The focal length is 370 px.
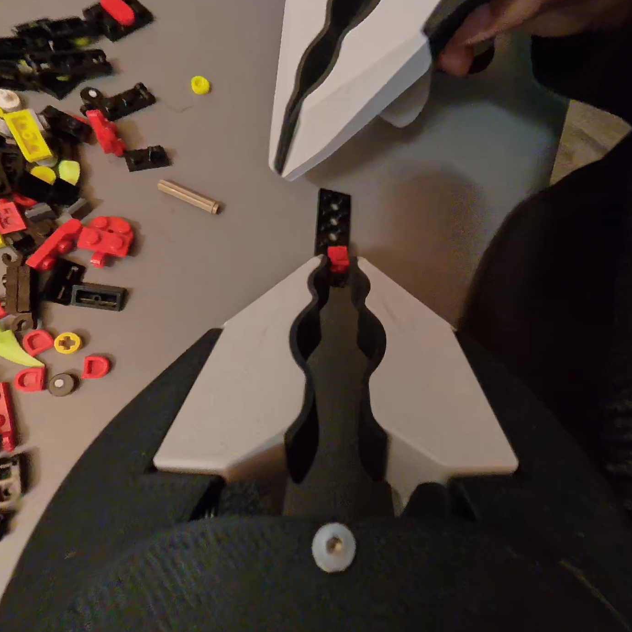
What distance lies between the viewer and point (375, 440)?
72 millimetres

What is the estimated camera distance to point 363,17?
0.370 feet

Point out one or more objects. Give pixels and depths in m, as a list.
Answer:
- narrow black plate (333, 218): 0.177 m
- tan pin (189, 196): 0.156 m
- yellow round stud (200, 85): 0.172 m

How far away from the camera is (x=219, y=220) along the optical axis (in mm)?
164

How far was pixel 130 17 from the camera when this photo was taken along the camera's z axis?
0.163 m

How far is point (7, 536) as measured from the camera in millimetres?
126

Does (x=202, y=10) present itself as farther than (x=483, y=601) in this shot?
Yes

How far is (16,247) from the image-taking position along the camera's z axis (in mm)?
136

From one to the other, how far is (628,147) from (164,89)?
237 millimetres

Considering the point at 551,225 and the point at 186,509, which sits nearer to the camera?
the point at 186,509

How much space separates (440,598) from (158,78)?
20.7 centimetres

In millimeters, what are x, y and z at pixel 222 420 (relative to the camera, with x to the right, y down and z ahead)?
(-18, 20, 75)

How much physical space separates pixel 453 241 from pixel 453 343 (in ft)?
0.409

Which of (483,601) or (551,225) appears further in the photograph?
(551,225)

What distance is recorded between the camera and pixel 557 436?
0.068 m

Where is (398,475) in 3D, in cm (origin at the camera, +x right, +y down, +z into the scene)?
(1.6, 3.0, 7.2)

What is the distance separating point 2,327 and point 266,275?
9.2 cm

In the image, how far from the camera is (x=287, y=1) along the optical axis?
0.126m
